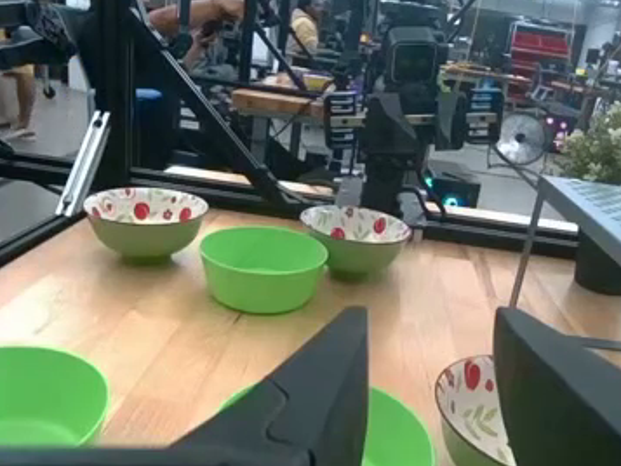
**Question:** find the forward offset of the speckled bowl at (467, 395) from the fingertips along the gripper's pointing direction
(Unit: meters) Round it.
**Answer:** About 0.20 m

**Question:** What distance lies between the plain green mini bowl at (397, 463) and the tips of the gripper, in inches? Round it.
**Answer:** About 9 in

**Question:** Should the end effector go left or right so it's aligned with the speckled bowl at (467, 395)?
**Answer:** Right

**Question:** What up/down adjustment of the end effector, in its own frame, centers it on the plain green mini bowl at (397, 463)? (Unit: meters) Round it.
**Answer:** Down 0.17 m

